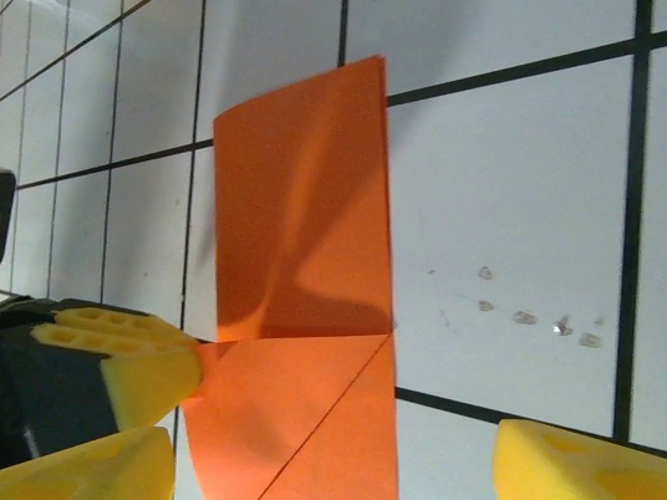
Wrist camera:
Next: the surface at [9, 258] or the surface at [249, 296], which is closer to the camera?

the surface at [249, 296]

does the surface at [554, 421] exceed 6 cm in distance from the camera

yes

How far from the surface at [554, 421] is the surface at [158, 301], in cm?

21.0 cm

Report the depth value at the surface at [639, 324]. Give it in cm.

12.0 cm

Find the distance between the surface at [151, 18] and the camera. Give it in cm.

29.9 cm

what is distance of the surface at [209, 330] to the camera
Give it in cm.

23.6 cm

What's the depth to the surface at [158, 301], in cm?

27.0 cm

